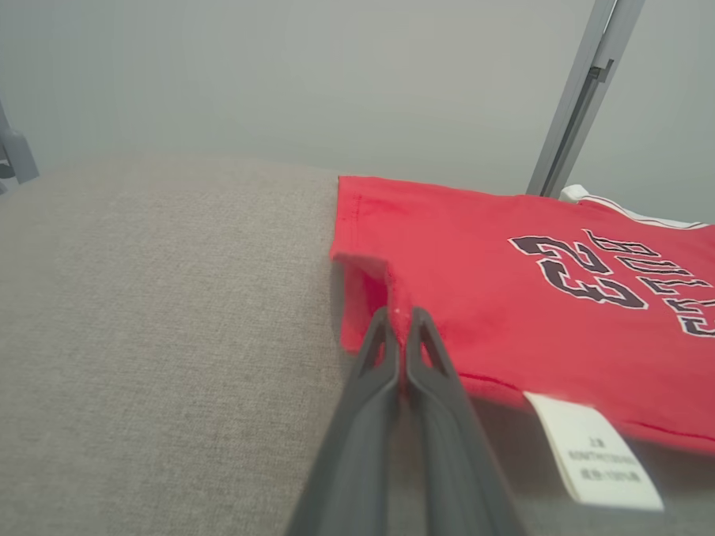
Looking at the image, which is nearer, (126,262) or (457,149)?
(126,262)

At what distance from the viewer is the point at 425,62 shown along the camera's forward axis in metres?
0.573

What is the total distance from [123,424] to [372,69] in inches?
22.12

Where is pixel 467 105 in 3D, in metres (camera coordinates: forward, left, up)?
(0.605, -0.174, 0.259)

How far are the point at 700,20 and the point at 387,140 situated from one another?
0.509m

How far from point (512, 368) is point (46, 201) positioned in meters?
0.351

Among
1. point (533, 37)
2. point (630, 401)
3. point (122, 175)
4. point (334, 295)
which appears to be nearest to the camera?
point (630, 401)

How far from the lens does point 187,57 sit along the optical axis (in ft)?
1.889

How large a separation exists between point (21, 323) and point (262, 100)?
491mm

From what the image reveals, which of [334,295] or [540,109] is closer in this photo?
[334,295]

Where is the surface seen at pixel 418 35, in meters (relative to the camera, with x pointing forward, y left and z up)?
(0.555, -0.087, 0.338)

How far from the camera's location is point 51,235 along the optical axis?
0.279m

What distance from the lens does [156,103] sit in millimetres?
612

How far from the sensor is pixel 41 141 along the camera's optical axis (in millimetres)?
644

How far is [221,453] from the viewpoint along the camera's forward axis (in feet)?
0.534

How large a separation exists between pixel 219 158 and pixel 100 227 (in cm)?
16.0

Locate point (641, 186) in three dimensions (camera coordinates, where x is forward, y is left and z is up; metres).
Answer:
(0.653, -0.518, 0.149)

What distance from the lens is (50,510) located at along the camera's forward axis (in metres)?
0.145

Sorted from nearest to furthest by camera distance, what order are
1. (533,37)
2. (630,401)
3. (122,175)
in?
(630,401) → (122,175) → (533,37)

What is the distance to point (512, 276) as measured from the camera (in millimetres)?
243

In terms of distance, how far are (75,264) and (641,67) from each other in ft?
2.466

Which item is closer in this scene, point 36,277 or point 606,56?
point 36,277

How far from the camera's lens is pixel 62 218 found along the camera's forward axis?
299 millimetres
